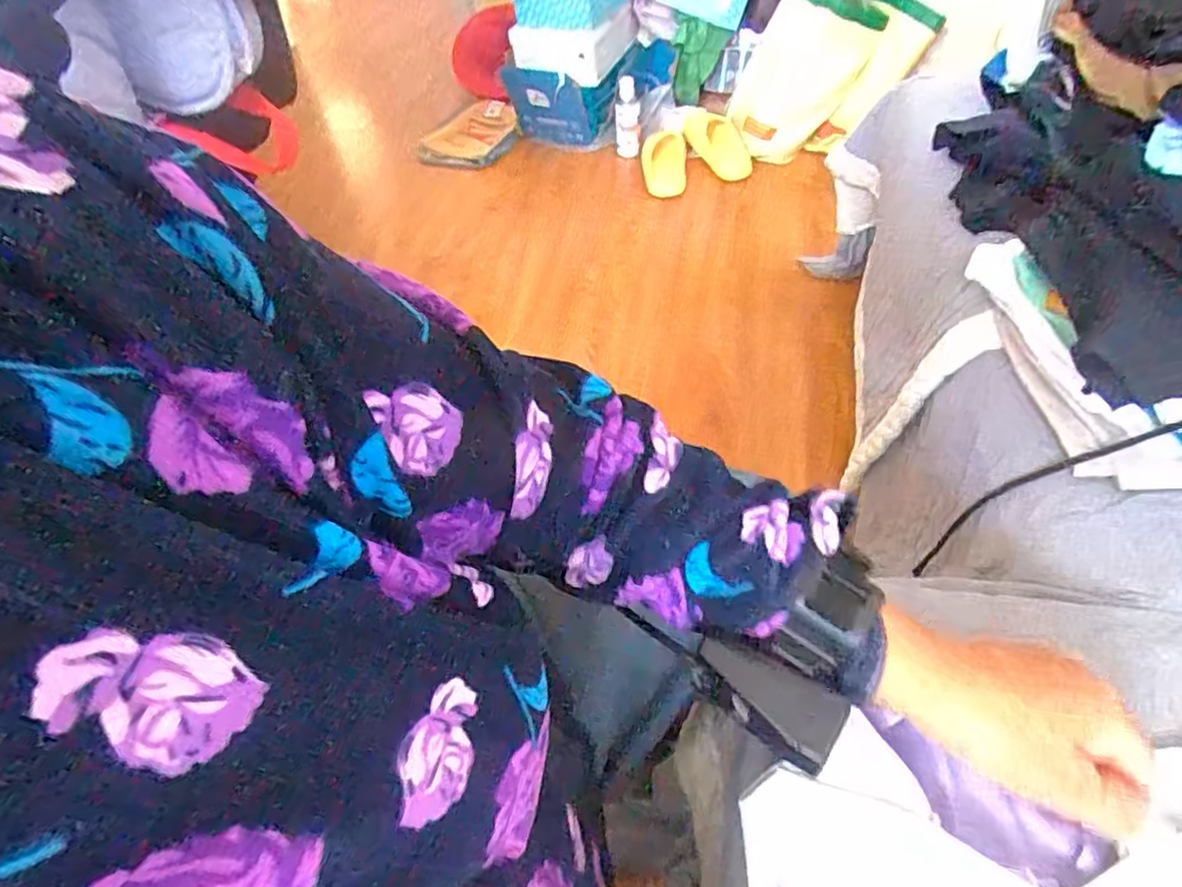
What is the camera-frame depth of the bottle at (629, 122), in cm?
168.3
